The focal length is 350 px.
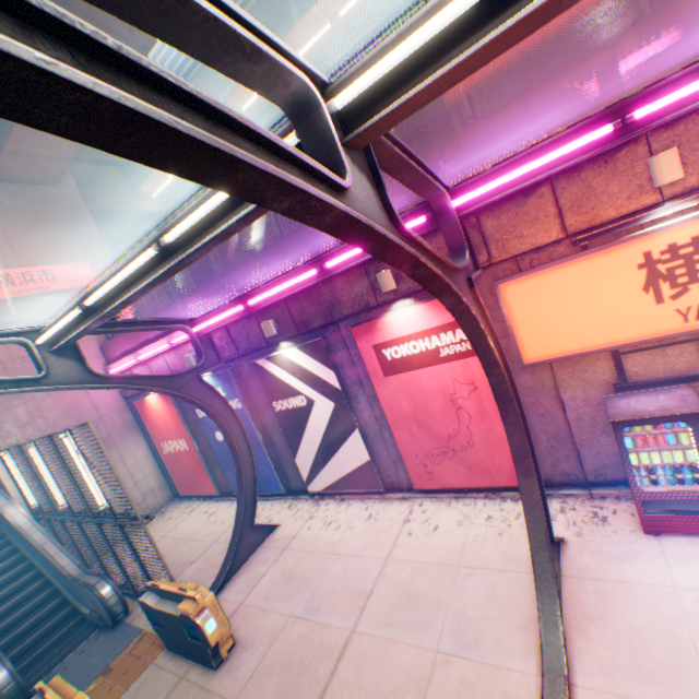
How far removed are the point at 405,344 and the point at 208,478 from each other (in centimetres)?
993

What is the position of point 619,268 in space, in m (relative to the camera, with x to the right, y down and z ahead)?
(4.09, -1.23, 5.29)

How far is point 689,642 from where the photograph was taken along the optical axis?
412 centimetres

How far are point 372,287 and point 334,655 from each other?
662 centimetres

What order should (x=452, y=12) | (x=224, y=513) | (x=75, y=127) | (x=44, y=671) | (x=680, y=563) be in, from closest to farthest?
(x=75, y=127) → (x=452, y=12) → (x=680, y=563) → (x=44, y=671) → (x=224, y=513)

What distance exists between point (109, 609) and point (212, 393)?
18.0 feet

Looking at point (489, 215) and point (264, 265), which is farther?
point (264, 265)

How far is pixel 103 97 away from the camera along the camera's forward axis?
123 centimetres

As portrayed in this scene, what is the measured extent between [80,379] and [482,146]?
8714 millimetres

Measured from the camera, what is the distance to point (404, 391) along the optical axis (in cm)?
791

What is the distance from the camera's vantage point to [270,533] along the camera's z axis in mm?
9719

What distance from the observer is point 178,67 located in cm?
1287

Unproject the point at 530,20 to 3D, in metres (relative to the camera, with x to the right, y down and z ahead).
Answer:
(1.11, -2.02, 2.14)

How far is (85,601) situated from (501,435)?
11126mm

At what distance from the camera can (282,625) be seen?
6609mm

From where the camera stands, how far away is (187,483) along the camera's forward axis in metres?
14.0

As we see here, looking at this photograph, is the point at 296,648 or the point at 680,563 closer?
the point at 680,563

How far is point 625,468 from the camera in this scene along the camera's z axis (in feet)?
17.8

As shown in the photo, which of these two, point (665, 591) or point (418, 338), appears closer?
point (665, 591)

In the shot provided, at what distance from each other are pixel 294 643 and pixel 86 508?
6.41 metres

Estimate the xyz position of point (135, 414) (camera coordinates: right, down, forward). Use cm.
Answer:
(-887, 270, 1452)

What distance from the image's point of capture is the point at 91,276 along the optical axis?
14500mm

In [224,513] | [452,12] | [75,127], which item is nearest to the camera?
[75,127]
